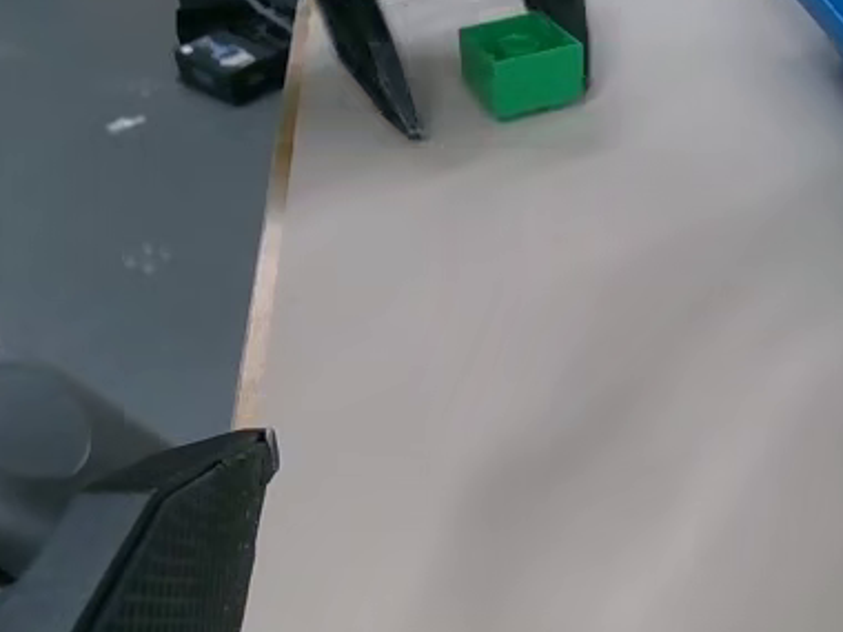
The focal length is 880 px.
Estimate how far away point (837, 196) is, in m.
0.272
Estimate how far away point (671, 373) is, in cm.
22.1
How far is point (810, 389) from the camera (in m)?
0.213
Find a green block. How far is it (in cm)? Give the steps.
Location: (522, 63)
Edge pixels: (513, 19), (534, 112)
Apparent size = sqrt((534 - 513)**2 + (112 - 19)**2) = 95 px
True size ~ 3.3 cm
Distance = focal length * true size / apparent size = 880 * 3.3 / 95 = 30.6 cm
